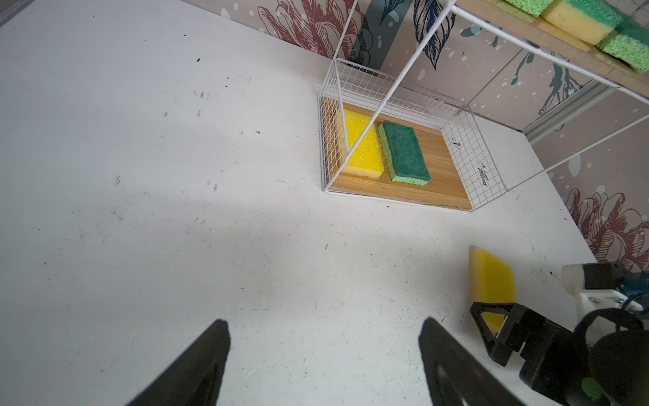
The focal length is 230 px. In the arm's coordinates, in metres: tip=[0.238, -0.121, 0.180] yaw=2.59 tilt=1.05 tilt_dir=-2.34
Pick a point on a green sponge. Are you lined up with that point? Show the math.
Green sponge: at (406, 165)
Where the gripper would land if lowered straight down: (260, 341)
Error right in the image: about 0.205 m
Error up in the image: about 0.239 m
Image right, in the arm's axes = (cos(yaw), sin(yaw)) = (cos(2.59), sin(2.59)) = (-0.852, 0.524)
Image up, in the arm's axes = (-sin(yaw), cos(yaw)) = (-0.524, -0.852)
Move = error right * image right + error up * image up = 0.205 * (-0.852, 0.524) + 0.239 * (-0.524, -0.852) = (-0.300, -0.096) m
New position = tip + move = (0.238, -0.121) + (-0.300, -0.096) = (-0.062, -0.217) m
Length of the move = sqrt((-0.300)^2 + (-0.096)^2) = 0.315 m
Lined up (within 0.02 m)? 0.315 >= 0.02, so no
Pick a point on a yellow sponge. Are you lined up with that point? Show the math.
Yellow sponge: at (366, 161)
Where the gripper would land if lowered straight down: (260, 341)
Error right in the image: about 0.126 m
Error up in the image: about 0.226 m
Image right, in the arm's axes = (cos(yaw), sin(yaw)) = (cos(2.59), sin(2.59)) = (-0.852, 0.524)
Image up, in the arm's axes = (-sin(yaw), cos(yaw)) = (-0.524, -0.852)
Move = error right * image right + error up * image up = 0.126 * (-0.852, 0.524) + 0.226 * (-0.524, -0.852) = (-0.226, -0.127) m
New position = tip + move = (0.238, -0.121) + (-0.226, -0.127) = (0.012, -0.248) m
Length of the move = sqrt((-0.226)^2 + (-0.127)^2) = 0.259 m
Lined up (within 0.02 m)? 0.259 >= 0.02, so no
